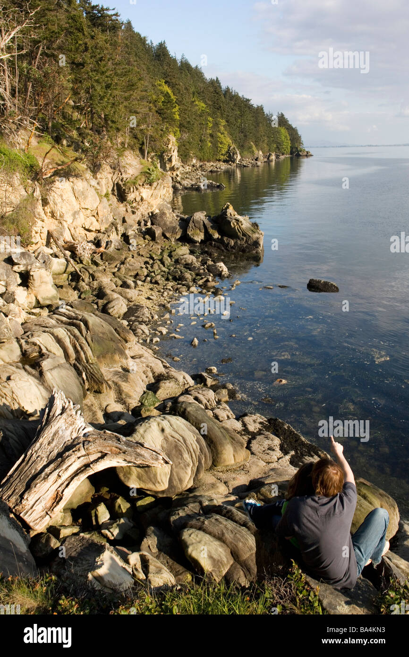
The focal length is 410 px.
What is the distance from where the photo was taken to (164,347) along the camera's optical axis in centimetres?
2147

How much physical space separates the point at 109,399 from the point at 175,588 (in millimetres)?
9245

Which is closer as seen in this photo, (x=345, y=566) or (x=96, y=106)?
(x=345, y=566)

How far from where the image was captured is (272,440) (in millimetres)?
14344

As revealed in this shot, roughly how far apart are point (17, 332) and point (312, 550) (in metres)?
12.7

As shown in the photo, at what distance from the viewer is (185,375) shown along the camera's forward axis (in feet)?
58.9

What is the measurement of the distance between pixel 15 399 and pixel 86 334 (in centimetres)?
621

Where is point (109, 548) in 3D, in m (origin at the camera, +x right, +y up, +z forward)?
(-1.57, -3.62, 6.73)

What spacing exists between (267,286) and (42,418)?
967 inches

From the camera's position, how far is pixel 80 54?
118 ft

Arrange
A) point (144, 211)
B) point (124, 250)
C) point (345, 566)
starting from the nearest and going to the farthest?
point (345, 566) → point (124, 250) → point (144, 211)

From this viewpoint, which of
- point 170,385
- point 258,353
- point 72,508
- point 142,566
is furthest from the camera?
point 258,353

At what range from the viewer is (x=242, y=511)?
8562 millimetres

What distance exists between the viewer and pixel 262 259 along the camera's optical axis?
3922cm

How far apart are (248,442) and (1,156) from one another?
24341 millimetres

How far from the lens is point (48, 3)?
3419cm

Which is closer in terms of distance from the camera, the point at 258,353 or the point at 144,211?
the point at 258,353

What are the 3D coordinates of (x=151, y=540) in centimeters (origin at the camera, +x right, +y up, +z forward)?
(-98, -393, 758)

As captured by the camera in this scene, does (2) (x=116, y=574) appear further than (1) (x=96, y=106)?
No

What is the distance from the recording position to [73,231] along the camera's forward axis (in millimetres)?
32469

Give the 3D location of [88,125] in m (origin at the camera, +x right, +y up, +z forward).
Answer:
(-11.80, 20.59, 41.62)

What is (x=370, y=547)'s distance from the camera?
6.14 meters

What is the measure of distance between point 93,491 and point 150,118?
60.6m
